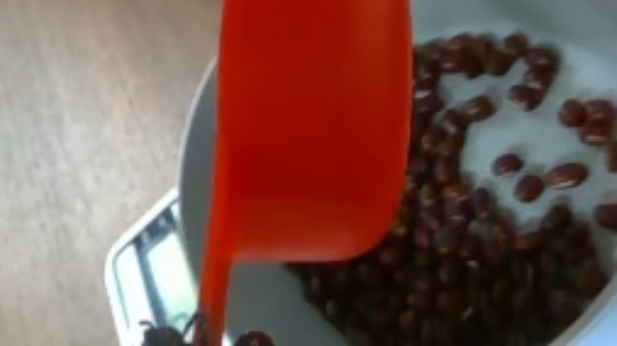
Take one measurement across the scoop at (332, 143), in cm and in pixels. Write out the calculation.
True size ≈ 2.5 cm
Opposite edges: (217, 134), (405, 149)
Size in the image = √((405 − 217)² + (149 − 134)²) = 189 px
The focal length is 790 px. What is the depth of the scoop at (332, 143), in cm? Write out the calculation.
Depth = focal length × true size ÷ size in the image = 790 × 2.5 ÷ 189 = 10.4 cm
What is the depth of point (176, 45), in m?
0.368
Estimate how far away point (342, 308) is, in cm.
20.7
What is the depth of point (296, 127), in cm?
10.2
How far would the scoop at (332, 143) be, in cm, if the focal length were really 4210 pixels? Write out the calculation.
Depth = focal length × true size ÷ size in the image = 4210 × 2.5 ÷ 189 = 55.7 cm
